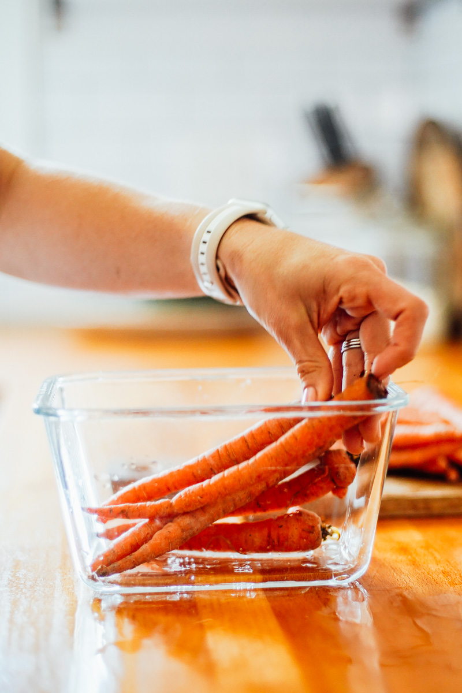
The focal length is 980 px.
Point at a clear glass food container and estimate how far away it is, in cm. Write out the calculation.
Location: (181, 432)
Endpoints: (48, 434), (377, 506)
Size in pixels = √((377 - 48)² + (506 - 434)²) = 337 px
Real size ≈ 18.4 cm
Depth = focal length · real size / size in pixels = 980 · 18.4 / 337 = 53.5 cm
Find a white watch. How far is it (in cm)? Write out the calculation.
Location: (212, 241)
Endpoints: (202, 290), (245, 200)
Size in pixels = √((245 - 202)² + (290 - 200)²) = 100 px
Real size ≈ 6.1 cm
Depth = focal length · real size / size in pixels = 980 · 6.1 / 100 = 59.8 cm
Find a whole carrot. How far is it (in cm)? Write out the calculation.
Location: (263, 462)
Endpoints: (99, 516), (386, 391)
Size in pixels = √((386 - 99)² + (516 - 391)²) = 313 px
Real size ≈ 16.3 cm
Depth = focal length · real size / size in pixels = 980 · 16.3 / 313 = 51.0 cm
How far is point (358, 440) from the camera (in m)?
0.515
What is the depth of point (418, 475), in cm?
69.9
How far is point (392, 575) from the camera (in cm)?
55.4
